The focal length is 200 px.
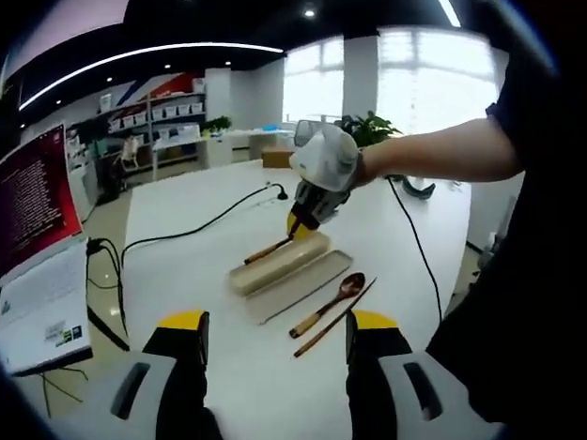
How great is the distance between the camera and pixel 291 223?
34.8cm

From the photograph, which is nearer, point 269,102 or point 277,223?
point 277,223

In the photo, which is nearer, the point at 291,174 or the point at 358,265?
the point at 358,265

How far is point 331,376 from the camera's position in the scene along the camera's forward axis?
19.8 cm

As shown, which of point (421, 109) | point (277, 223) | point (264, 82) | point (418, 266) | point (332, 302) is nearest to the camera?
point (332, 302)

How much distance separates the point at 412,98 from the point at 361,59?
3.280 ft

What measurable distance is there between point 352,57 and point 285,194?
2.99 meters

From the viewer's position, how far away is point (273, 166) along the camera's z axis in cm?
96.4

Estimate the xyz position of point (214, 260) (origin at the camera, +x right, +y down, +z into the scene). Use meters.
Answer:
(-0.165, 0.084, 0.391)

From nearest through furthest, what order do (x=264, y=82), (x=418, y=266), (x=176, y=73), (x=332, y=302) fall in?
(x=332, y=302)
(x=418, y=266)
(x=176, y=73)
(x=264, y=82)

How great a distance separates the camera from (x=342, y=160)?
22.1 cm

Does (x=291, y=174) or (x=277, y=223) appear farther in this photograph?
(x=291, y=174)

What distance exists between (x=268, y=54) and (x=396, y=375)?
5.18 m

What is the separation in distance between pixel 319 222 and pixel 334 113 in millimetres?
3180

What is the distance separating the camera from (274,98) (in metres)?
3.86

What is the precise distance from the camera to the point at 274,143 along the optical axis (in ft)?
9.57

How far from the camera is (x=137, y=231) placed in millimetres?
470

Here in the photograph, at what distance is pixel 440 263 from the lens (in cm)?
37.6

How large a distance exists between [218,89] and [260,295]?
499.3cm

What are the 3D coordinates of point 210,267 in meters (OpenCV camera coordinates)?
(-0.166, 0.096, 0.371)

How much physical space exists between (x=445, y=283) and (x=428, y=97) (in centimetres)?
250.8

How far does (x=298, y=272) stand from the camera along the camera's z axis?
1.202 feet

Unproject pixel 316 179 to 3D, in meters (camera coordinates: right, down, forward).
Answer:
(0.028, -0.049, 0.238)
